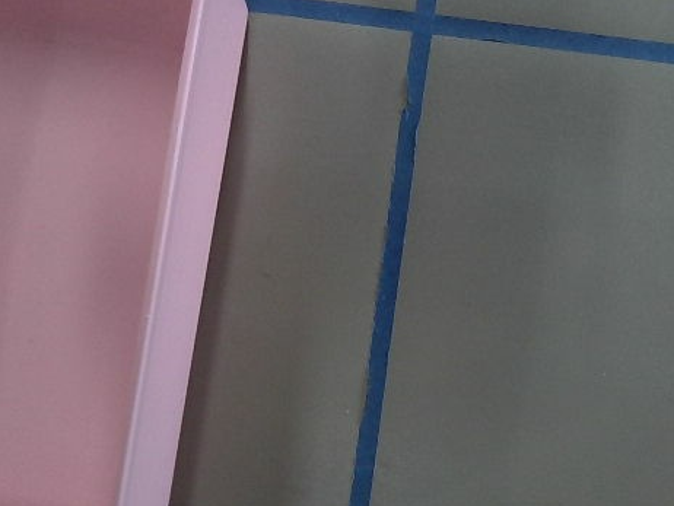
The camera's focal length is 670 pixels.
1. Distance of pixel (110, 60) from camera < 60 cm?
yes
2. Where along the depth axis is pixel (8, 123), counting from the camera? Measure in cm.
35.7
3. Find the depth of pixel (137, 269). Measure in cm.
35.4
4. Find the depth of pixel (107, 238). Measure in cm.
35.5
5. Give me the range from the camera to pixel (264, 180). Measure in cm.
35.0
